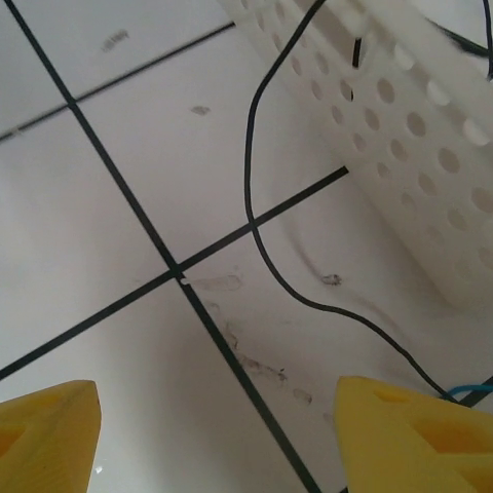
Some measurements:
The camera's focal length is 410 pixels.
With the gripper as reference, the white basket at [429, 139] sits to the right.
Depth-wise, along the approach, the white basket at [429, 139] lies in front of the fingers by 2.1 inches.
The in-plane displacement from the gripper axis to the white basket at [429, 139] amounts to 2.5 inches right and 1.9 inches up.
